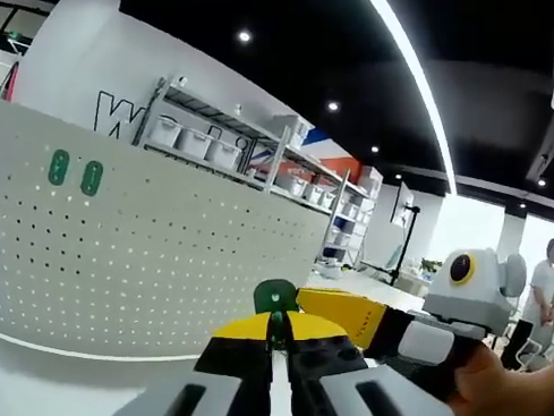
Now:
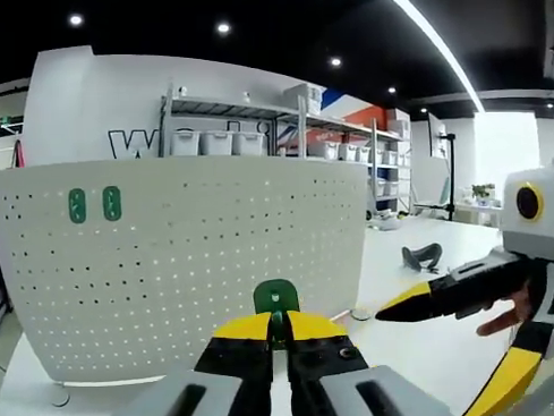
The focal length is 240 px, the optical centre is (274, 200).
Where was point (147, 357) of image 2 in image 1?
[79, 333]
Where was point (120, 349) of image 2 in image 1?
[56, 318]
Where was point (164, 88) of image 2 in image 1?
[166, 71]
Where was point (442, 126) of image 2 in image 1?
[411, 196]
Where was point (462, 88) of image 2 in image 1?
[442, 168]
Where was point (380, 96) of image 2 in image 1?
[361, 151]
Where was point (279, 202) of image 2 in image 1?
[239, 224]
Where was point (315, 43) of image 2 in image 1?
[320, 83]
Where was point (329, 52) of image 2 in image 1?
[329, 95]
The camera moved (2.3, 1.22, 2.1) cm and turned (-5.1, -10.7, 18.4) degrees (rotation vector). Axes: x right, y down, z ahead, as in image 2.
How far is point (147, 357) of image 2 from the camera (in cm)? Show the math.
In image 1: (79, 333)
Lens distortion: too large to triangulate
Depth by eye ≈ 29.0 cm
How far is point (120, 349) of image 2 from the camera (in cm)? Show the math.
In image 1: (56, 318)
Lens distortion: too large to triangulate
Depth by eye ≈ 26.5 cm
